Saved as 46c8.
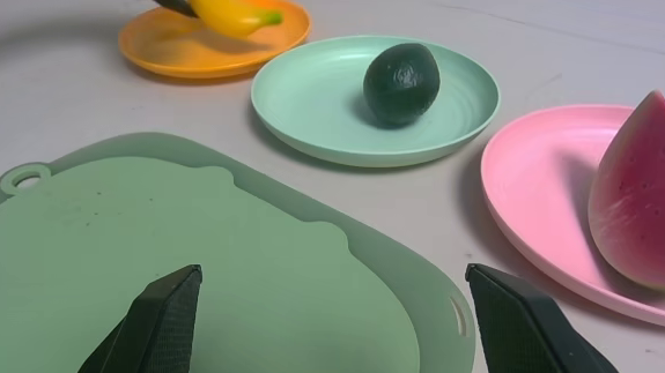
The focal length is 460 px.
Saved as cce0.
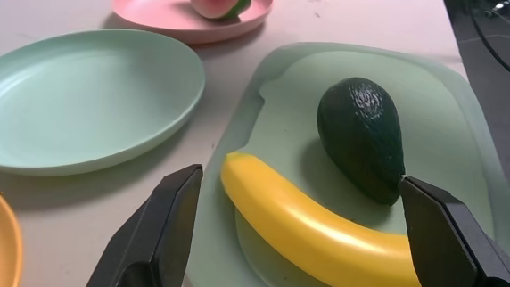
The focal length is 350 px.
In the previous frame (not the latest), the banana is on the left.
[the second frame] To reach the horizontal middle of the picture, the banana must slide left.
